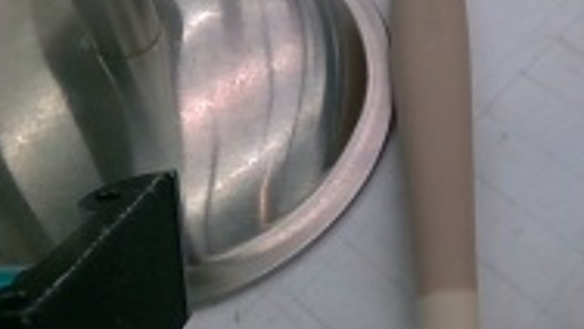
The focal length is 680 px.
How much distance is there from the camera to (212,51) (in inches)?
7.88

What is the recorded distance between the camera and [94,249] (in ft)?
0.260

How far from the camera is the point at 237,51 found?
20.0 cm

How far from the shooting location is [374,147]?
185 mm

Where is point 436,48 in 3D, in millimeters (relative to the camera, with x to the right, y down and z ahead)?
(40, -32, 184)

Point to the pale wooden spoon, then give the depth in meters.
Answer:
(439,209), 0.158 meters

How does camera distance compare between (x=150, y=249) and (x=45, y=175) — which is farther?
(x=45, y=175)

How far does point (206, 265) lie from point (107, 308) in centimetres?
8.9

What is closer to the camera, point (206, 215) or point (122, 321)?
point (122, 321)

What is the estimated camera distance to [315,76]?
19.7 centimetres

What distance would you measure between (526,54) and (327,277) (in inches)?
3.75

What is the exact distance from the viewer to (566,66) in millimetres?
199

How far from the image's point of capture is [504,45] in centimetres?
20.5

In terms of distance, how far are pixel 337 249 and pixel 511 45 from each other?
0.088 m

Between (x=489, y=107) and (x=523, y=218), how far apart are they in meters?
0.037

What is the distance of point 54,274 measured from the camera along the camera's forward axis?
0.242 ft

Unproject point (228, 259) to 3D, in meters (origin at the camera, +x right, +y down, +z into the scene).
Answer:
(-0.015, 0.024, 0.171)

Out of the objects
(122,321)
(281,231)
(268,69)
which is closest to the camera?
(122,321)
